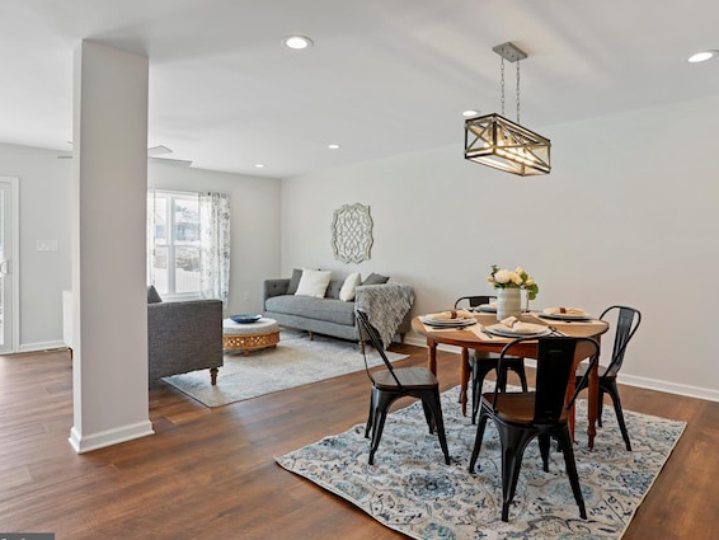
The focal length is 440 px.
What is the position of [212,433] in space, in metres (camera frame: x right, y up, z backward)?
(-0.98, -1.10, -3.01)

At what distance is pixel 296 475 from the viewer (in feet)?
8.06

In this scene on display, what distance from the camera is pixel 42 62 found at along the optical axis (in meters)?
3.01

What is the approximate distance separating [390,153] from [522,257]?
2242mm

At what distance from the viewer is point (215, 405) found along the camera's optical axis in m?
3.52

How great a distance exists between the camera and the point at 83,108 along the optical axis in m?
2.67

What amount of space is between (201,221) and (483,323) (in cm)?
553

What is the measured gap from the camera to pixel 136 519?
2069 mm

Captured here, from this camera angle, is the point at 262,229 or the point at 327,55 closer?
the point at 327,55

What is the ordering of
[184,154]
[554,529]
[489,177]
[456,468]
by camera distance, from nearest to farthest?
1. [554,529]
2. [456,468]
3. [489,177]
4. [184,154]

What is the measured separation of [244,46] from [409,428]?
2731mm

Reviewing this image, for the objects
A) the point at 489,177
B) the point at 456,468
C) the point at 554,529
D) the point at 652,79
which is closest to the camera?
the point at 554,529

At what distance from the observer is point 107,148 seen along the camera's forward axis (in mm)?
2762

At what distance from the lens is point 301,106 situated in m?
3.93

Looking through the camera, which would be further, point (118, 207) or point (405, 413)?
point (405, 413)

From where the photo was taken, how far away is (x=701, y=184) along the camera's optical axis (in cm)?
368

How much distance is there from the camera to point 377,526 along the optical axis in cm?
202

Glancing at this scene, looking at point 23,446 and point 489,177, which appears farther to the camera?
point 489,177

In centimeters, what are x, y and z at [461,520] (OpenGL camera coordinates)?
(46, -113, -203)

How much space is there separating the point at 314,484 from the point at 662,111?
4.11 m

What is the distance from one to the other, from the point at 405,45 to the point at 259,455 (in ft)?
8.74

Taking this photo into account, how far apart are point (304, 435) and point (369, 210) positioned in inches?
156

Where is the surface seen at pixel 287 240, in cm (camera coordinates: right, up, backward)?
(-129, 53, -797)
